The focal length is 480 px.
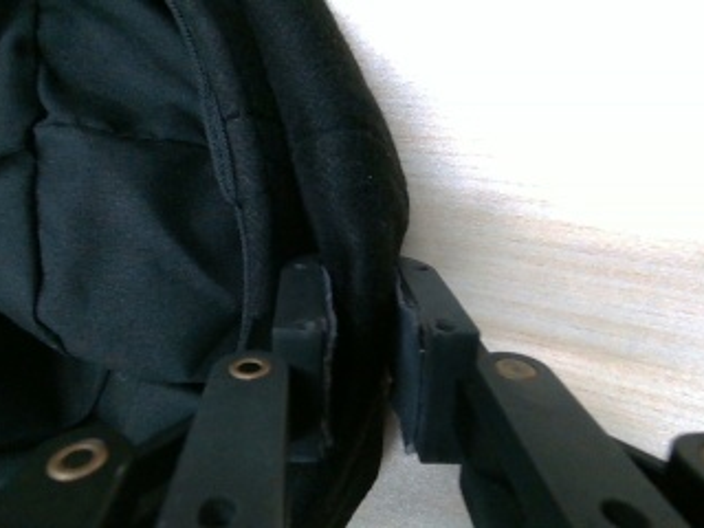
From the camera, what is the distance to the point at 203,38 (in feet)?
0.280

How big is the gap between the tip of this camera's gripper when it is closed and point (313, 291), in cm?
3.1

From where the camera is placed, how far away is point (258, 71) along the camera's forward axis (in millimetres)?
89

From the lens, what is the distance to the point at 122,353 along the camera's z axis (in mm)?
96

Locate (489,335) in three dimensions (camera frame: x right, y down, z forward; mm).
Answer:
(33, 18, 121)

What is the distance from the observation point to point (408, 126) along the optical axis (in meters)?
0.125

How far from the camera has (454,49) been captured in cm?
12.1

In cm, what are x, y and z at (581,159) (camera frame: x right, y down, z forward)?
(5.2, -2.4, 11.3)

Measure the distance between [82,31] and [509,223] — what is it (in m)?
0.108

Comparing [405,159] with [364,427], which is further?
[405,159]

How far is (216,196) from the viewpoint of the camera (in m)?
0.099

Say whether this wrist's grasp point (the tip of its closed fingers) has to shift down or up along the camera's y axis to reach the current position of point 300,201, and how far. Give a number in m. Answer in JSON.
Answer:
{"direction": "up", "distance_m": 0.021}

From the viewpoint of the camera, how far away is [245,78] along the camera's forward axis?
8.7cm

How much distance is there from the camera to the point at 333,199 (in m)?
0.088

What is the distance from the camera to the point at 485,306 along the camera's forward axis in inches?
4.75

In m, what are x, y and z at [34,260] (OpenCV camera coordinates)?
(-0.068, -0.001, 0.096)

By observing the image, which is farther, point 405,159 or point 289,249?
point 405,159

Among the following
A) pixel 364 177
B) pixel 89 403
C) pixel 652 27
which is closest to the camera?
pixel 364 177

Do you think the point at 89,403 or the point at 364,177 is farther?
the point at 89,403

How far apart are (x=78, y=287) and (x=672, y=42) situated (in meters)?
0.136

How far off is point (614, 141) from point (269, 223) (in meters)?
0.079

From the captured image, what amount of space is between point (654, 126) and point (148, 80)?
0.362ft

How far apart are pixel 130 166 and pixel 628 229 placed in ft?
0.353

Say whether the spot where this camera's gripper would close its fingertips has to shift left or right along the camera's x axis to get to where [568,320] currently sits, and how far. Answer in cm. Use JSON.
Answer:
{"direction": "right", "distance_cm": 5.1}

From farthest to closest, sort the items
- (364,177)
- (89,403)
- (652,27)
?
1. (89,403)
2. (652,27)
3. (364,177)

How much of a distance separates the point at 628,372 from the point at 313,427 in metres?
0.076

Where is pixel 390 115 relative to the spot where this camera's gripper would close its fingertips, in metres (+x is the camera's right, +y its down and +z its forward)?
(0.011, -0.047, 0.014)
